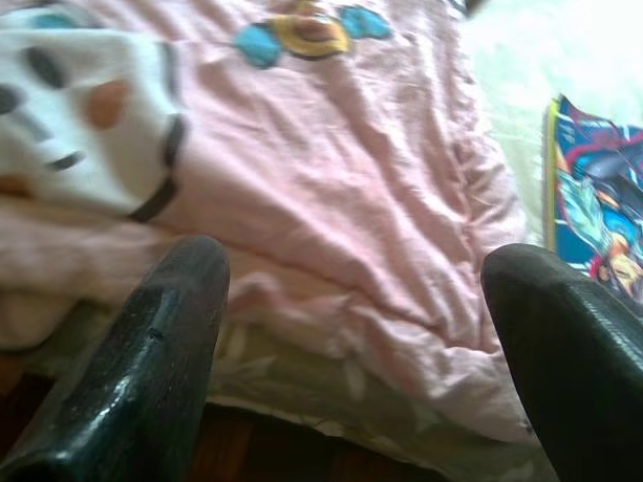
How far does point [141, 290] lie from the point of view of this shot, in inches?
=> 2.8
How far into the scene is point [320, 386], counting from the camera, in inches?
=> 10.6
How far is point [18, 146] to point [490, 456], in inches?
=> 13.2
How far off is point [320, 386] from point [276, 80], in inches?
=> 7.9
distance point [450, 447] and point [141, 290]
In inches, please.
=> 11.3
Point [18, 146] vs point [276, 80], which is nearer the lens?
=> point [18, 146]
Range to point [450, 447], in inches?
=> 11.5
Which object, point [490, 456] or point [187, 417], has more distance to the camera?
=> point [490, 456]
